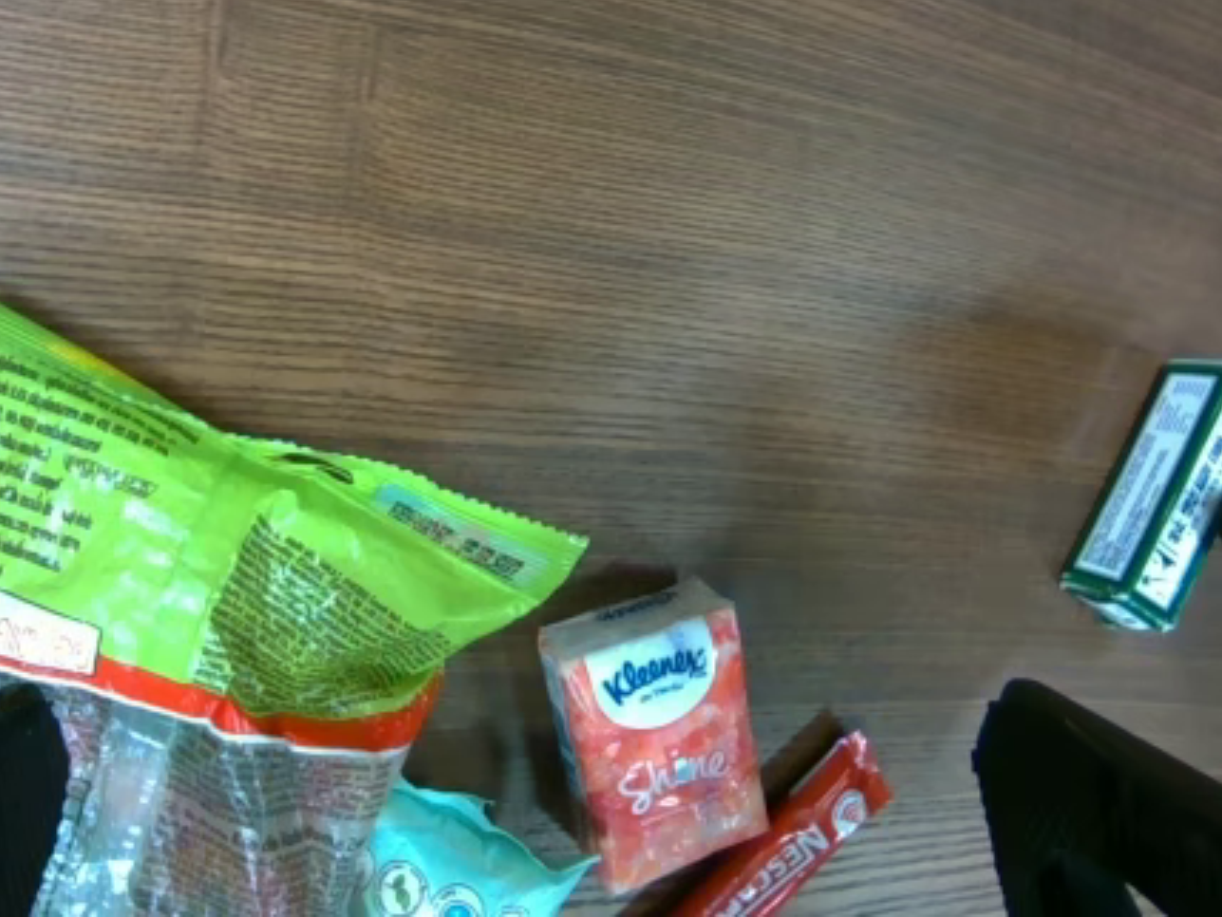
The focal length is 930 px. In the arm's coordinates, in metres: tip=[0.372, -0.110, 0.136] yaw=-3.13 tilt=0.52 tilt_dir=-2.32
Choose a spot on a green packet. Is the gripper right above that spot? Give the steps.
Green packet: pixel (243, 579)
Where the gripper would land: (333, 520)
Gap right in the image ≈ -0.019 m
Gap up in the image ≈ -0.010 m
Image right, in the arm's axes = (cos(yaw), sin(yaw)) = (cos(-3.13), sin(-3.13)) = (-1.000, -0.012)
Image up, in the arm's axes = (-sin(yaw), cos(yaw)) = (0.012, -1.000)
Move = gap right × image right + gap up × image up = -0.019 × (-1.000, -0.012) + (-0.010) × (0.012, -1.000) = (0.019, 0.010) m
Goal = tip + move = (0.372, -0.110) + (0.019, 0.010) = (0.391, -0.100) m
Length of the move = √(0.019² + 0.010²) = 0.021 m
Lined up (within 0.02 m)? 0.021 ≥ 0.02, so no
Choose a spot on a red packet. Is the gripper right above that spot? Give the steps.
Red packet: pixel (642, 659)
Where the gripper would land: (333, 520)
Gap right in the image ≈ 0.082 m
Gap up in the image ≈ -0.045 m
Image right, in the arm's axes = (cos(yaw), sin(yaw)) = (cos(-3.13), sin(-3.13)) = (-1.000, -0.012)
Image up, in the arm's axes = (-sin(yaw), cos(yaw)) = (0.012, -1.000)
Move = gap right × image right + gap up × image up = 0.082 × (-1.000, -0.012) + (-0.045) × (0.012, -1.000) = (-0.083, 0.044) m
Goal = tip + move = (0.372, -0.110) + (-0.083, 0.044) = (0.289, -0.066) m
Length of the move = √((-0.083)² + 0.044²) = 0.094 m
Lined up (within 0.02 m)? 0.094 ≥ 0.02, so no
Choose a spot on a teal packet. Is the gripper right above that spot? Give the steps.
Teal packet: pixel (451, 870)
Where the gripper would land: (333, 520)
Gap right in the image ≈ 0.031 m
Gap up in the image ≈ -0.094 m
Image right, in the arm's axes = (cos(yaw), sin(yaw)) = (cos(-3.13), sin(-3.13)) = (-1.000, -0.012)
Image up, in the arm's axes = (-sin(yaw), cos(yaw)) = (0.012, -1.000)
Move = gap right × image right + gap up × image up = 0.031 × (-1.000, -0.012) + (-0.094) × (0.012, -1.000) = (-0.032, 0.094) m
Goal = tip + move = (0.372, -0.110) + (-0.032, 0.094) = (0.340, -0.016) m
Length of the move = √((-0.032)² + 0.094²) = 0.099 m
Lined up (within 0.02 m)? 0.099 ≥ 0.02, so no
